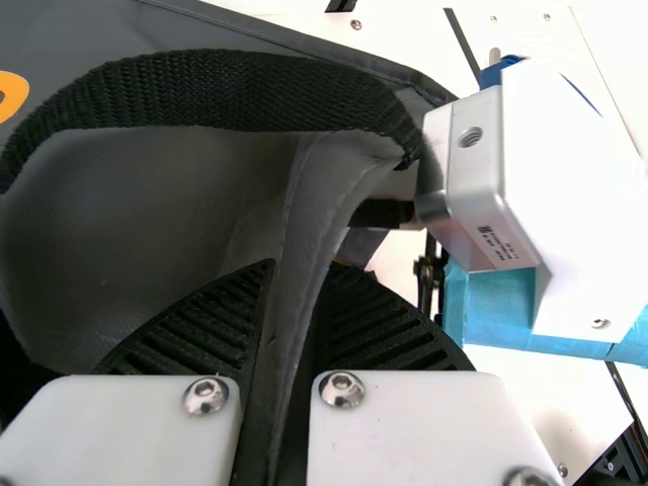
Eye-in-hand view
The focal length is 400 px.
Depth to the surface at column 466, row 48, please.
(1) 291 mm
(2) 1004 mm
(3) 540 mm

(3) 540 mm

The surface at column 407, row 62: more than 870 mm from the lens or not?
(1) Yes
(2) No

(2) No

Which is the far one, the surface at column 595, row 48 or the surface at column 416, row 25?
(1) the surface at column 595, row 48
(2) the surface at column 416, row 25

(1) the surface at column 595, row 48

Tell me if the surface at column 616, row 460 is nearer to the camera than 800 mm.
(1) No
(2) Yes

(2) Yes

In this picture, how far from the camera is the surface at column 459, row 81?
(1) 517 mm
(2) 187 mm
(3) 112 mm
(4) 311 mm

(1) 517 mm

